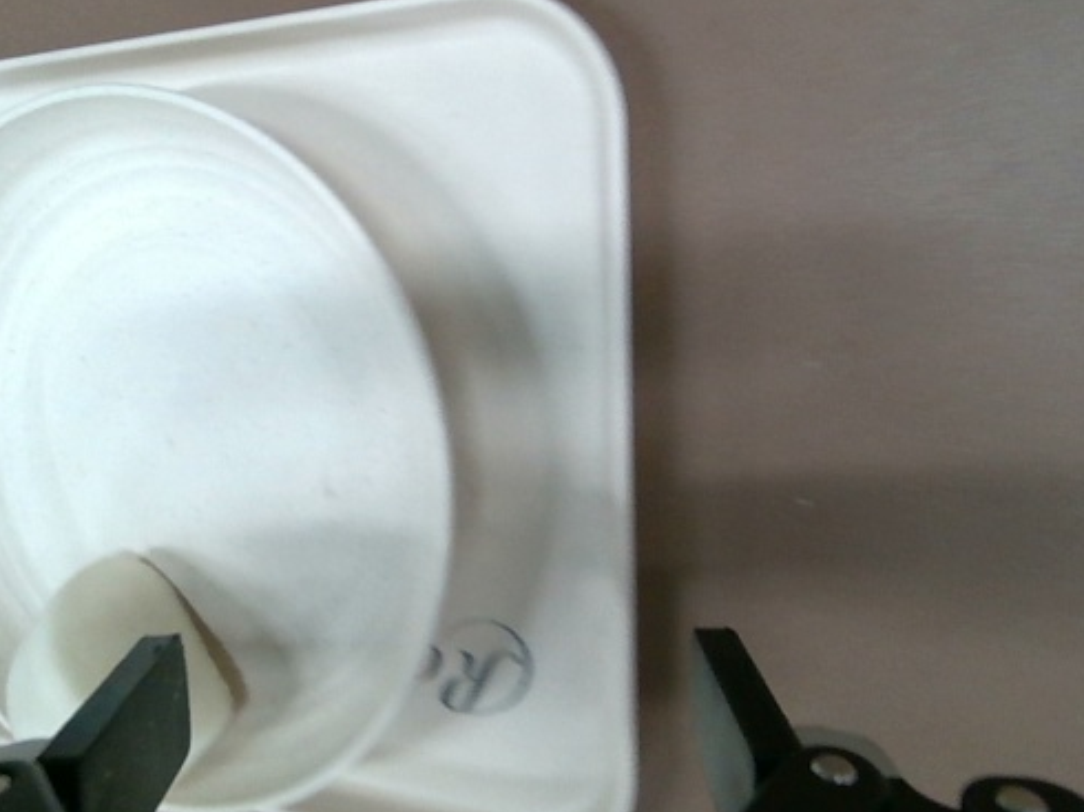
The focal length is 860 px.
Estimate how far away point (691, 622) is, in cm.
21.2
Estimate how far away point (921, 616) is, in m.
0.193
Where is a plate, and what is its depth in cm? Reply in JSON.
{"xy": [149, 348], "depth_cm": 25.9}
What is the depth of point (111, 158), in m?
0.250
